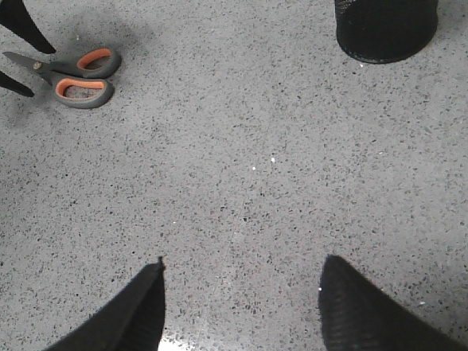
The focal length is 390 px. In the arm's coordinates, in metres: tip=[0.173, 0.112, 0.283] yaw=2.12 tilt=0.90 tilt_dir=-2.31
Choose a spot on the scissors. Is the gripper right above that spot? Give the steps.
Scissors: at (75, 76)
Going straight down, the gripper lands at: (330, 341)
Offset right in the image ≈ -0.241 m
Offset up in the image ≈ 0.290 m
Image right, in the arm's axes = (cos(yaw), sin(yaw)) = (cos(2.12), sin(2.12)) = (-0.522, 0.853)
Image up, in the arm's axes = (-sin(yaw), cos(yaw)) = (-0.853, -0.522)
Move = offset right · image right + offset up · image up = -0.241 · (-0.522, 0.853) + 0.290 · (-0.853, -0.522) = (-0.122, -0.357) m
Target = tip + move = (0.173, 0.112) + (-0.122, -0.357) = (0.051, -0.245) m
Length of the move = √((-0.122)² + (-0.357)²) = 0.377 m
Lined up (within 0.02 m)? 0.377 ≥ 0.02, so no
